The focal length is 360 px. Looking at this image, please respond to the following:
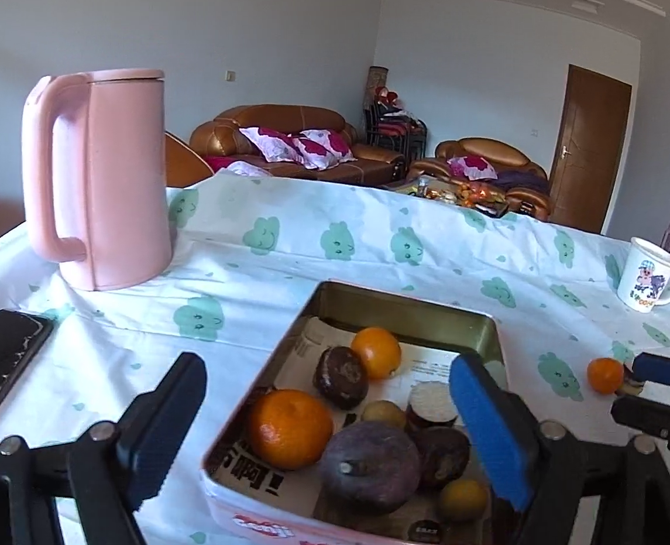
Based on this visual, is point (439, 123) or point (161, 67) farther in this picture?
point (439, 123)

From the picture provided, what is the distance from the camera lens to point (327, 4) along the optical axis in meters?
3.122

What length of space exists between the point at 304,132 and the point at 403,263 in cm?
284.3

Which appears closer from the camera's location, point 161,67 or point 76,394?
point 76,394

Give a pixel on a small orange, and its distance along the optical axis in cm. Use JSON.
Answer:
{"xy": [376, 353], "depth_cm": 24.6}

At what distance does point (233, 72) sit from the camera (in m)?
2.561

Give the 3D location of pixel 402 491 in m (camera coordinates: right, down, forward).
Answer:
(0.031, 0.100, 0.140)

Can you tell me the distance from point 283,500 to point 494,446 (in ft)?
0.424

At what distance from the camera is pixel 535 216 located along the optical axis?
2985 mm

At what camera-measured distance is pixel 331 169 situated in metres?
2.765

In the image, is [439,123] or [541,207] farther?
[439,123]

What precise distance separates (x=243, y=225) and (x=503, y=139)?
4310mm

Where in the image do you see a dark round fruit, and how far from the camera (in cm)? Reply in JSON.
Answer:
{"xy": [340, 377], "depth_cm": 22.1}

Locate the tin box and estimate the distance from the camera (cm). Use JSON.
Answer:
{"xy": [413, 312], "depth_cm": 28.8}

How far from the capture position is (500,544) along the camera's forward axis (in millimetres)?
127

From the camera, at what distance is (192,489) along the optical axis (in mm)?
153

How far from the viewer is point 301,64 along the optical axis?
10.444ft

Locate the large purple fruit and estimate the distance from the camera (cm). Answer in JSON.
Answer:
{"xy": [370, 465], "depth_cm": 14.2}

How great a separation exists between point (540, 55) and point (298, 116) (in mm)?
3075

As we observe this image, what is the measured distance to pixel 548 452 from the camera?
0.062m

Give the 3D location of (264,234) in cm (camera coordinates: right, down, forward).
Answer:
(-8.7, -4.7, 43.9)

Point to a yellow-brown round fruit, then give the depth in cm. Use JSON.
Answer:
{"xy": [463, 500], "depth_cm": 14.9}
